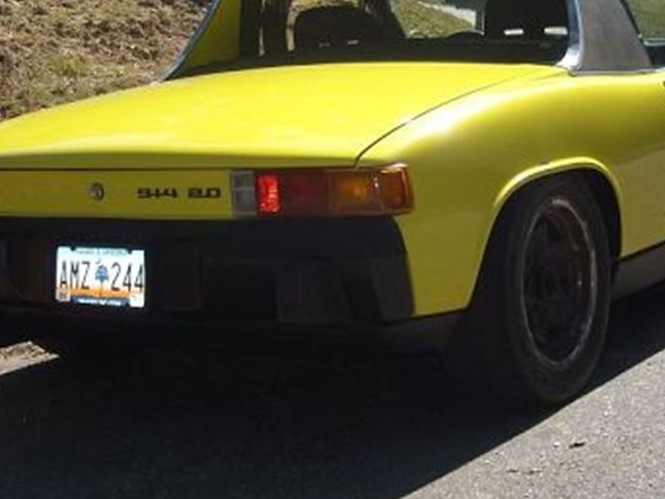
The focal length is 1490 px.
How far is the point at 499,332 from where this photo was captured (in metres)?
4.41

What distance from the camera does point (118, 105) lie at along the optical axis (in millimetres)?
5083

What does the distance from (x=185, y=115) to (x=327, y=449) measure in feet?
3.68

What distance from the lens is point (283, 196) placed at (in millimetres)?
4065

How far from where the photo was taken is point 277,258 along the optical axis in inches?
159

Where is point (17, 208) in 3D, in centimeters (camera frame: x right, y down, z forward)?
(-95, -12, 451)

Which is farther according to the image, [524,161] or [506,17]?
[506,17]

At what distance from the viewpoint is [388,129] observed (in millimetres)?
4151

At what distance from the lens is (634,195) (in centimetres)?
504

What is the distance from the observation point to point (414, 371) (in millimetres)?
5246

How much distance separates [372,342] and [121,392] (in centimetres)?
140

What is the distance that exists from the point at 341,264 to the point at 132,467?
3.11ft

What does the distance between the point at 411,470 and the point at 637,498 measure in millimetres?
650

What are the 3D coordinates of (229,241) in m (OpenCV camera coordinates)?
(-0.28, -0.02, 4.10)

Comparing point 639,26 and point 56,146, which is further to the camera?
point 639,26

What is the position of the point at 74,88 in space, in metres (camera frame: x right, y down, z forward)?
(-1.59, -0.99, 9.15)

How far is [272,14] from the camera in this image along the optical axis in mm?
6042

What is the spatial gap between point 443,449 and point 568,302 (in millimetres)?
705

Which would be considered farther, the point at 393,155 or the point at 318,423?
the point at 318,423

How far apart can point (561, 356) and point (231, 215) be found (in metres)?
1.28

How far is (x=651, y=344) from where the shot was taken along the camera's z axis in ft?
18.1
